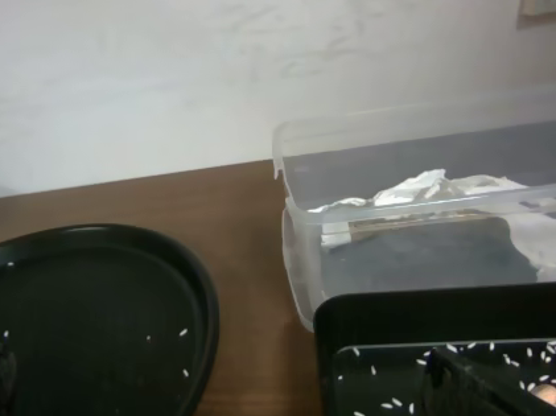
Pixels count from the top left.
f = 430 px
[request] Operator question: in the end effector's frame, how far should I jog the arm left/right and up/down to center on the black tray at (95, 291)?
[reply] left 117 mm, then down 168 mm
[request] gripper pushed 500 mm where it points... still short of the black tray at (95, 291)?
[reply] no
